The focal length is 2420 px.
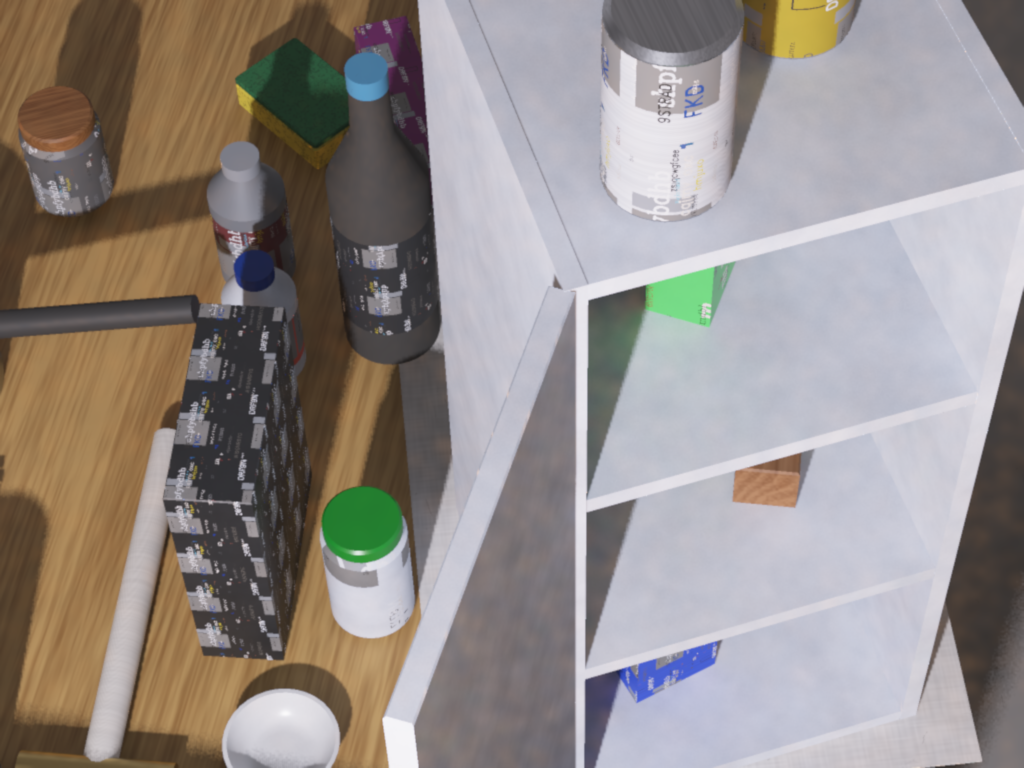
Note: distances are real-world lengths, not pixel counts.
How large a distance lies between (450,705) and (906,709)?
0.664 metres

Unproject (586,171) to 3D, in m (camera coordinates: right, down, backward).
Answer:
(0.038, -0.107, -1.224)

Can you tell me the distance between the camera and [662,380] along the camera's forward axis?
4.563 feet

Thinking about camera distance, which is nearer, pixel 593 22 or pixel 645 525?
pixel 593 22

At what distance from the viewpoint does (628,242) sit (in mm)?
1198

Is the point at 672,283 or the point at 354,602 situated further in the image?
the point at 354,602

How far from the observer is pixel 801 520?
156.6 centimetres

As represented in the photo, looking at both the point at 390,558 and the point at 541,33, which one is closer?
the point at 541,33

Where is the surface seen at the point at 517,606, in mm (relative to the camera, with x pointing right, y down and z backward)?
(3, 113, -1236)

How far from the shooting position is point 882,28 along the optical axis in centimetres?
127.6

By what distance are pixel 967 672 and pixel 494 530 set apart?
5.697ft

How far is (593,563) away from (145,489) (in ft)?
1.381

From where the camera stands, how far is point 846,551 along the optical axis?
1.552 meters

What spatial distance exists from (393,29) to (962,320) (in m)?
0.810

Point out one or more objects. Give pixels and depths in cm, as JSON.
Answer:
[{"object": "jar", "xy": [65, 151], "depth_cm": 192.9}, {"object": "sponge", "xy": [298, 100], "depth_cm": 202.0}]

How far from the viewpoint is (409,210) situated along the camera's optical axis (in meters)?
1.758

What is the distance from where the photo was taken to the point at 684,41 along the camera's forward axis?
1109 millimetres

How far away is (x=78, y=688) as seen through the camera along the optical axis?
5.727ft
